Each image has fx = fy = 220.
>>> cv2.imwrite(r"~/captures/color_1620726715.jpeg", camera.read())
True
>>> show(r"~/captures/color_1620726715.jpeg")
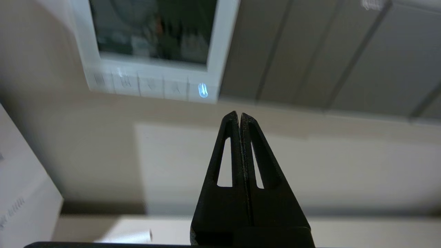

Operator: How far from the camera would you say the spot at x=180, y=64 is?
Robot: I'd estimate 139 millimeters.
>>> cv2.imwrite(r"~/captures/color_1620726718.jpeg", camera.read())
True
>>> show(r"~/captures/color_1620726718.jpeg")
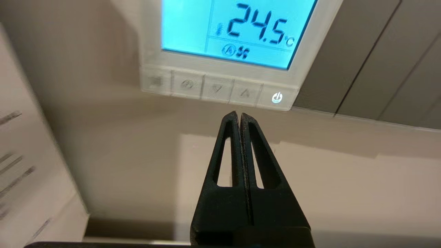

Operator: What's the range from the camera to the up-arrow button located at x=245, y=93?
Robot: The up-arrow button located at x=245, y=93 sits about 123 millimeters away.
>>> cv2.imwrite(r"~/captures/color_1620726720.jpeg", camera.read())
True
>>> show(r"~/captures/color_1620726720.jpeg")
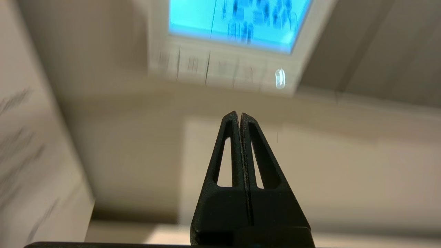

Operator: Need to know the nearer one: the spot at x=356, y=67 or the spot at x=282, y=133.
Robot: The spot at x=356, y=67, it seems.
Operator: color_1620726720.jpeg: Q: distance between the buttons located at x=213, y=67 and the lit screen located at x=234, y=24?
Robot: Roughly 25 millimeters in a straight line.
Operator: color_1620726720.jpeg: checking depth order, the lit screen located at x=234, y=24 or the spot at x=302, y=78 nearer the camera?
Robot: Pretty sure it's the lit screen located at x=234, y=24.
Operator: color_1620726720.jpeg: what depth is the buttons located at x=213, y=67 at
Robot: Its depth is about 125 millimeters.
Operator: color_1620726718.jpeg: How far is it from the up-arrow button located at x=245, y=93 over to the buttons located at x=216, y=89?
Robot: They're about 16 millimeters apart.
